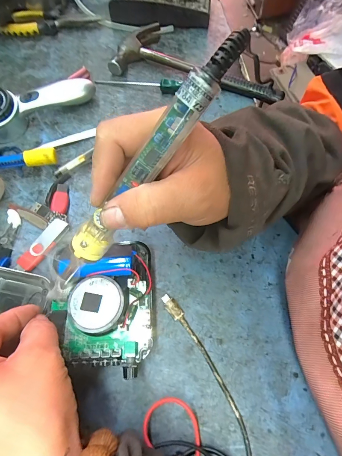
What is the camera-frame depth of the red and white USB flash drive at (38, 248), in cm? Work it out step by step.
Edge pixels: (64, 220), (20, 270)
True span parallel to the image plane ≈ 7.1 cm
Apparent span = sqrt((64 - 20)^2 + (270 - 220)^2) = 67 px
Focal length ≈ 280 px
Distance from the camera = focal length * true span / apparent span = 280 * 7.1 / 67 = 29.7 cm
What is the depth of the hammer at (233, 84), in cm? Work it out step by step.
Edge pixels: (107, 63), (284, 95)
True span parallel to the image plane ≈ 26.6 cm
Apparent span = sqrt((284 - 107)^2 + (95 - 63)^2) = 180 px
Distance from the camera = focal length * true span / apparent span = 280 * 26.6 / 180 = 41.4 cm
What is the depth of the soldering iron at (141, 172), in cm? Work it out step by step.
Edge pixels: (246, 28), (60, 286)
True span parallel to the image plane ≈ 20.4 cm
Apparent span = sqrt((246 - 60)^2 + (286 - 28)^2) = 318 px
Distance from the camera = focal length * true span / apparent span = 280 * 20.4 / 318 = 18.0 cm
